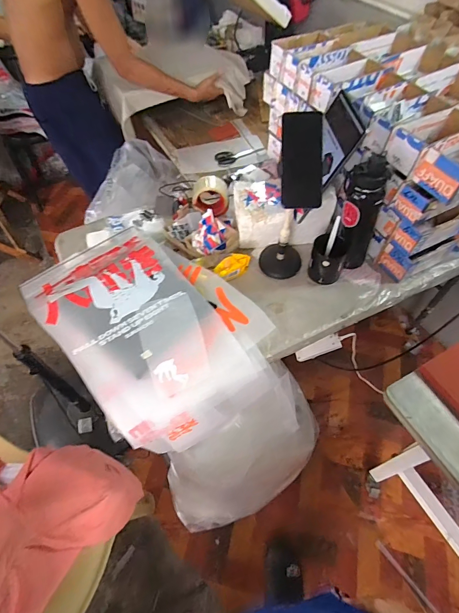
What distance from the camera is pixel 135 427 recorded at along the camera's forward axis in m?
0.674

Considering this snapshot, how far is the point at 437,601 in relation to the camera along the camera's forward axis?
114.1 cm

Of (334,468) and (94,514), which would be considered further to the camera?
(334,468)

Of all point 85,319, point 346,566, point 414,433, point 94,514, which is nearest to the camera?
point 414,433

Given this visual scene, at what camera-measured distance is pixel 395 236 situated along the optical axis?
0.806 metres

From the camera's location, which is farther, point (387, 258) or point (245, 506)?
point (245, 506)

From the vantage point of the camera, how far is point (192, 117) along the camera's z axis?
1396 mm

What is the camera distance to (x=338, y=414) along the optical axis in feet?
4.853

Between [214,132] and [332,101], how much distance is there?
2.186 ft

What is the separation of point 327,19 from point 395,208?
119.9 centimetres

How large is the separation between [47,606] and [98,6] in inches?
64.10

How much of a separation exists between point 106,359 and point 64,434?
926 mm

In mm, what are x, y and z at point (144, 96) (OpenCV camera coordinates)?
(-308, -761, 1244)

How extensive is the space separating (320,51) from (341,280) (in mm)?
610

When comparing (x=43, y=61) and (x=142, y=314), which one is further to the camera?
(x=43, y=61)

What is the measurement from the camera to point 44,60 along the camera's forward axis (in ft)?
3.863

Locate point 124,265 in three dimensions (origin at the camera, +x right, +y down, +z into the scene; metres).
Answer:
(-0.247, -0.096, 0.811)

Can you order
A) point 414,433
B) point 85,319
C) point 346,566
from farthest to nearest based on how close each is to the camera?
point 346,566 > point 85,319 > point 414,433

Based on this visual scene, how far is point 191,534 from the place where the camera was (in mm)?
1214

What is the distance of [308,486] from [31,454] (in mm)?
979

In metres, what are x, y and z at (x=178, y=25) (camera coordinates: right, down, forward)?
(-0.302, -1.659, 2.028)

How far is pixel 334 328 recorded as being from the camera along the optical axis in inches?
31.85

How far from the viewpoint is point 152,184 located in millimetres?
1323
